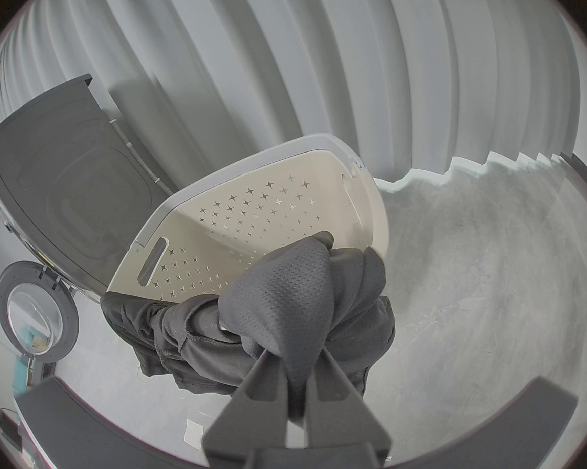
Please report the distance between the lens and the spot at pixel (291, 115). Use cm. 50.3 cm from the camera.
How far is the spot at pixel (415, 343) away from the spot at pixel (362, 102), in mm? My estimate is 662 mm.
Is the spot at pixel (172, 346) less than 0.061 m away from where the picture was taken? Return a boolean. false
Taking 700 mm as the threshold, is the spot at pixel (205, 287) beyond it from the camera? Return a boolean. false
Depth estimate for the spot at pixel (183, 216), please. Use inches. That's 13.8 in.
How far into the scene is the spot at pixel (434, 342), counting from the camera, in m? Approximately 0.270 m.
